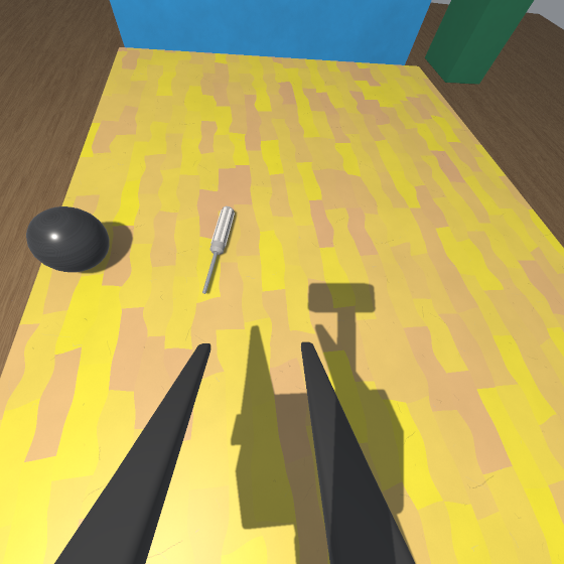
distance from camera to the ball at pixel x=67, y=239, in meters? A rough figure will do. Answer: 0.20 meters.
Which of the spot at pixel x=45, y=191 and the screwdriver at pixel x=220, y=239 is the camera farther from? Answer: The spot at pixel x=45, y=191.
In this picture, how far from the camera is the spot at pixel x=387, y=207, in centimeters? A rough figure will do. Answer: It's roughly 32 centimeters from the lens.
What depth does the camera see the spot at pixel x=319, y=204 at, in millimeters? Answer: Its depth is about 313 millimeters.
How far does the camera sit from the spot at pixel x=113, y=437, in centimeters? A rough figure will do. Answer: Roughly 18 centimeters.
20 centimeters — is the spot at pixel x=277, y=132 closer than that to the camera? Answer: No
